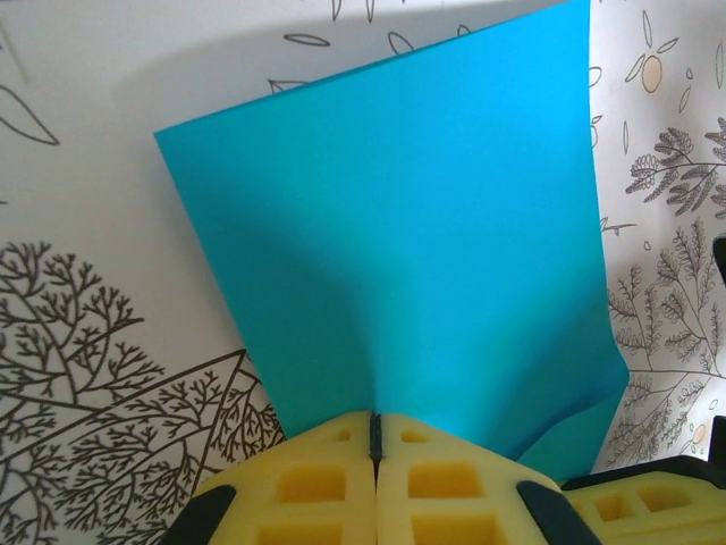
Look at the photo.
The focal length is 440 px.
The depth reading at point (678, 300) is 15.0 centimetres.
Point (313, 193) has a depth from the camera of 7.7 centimetres.
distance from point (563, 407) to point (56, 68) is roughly 14.0 centimetres
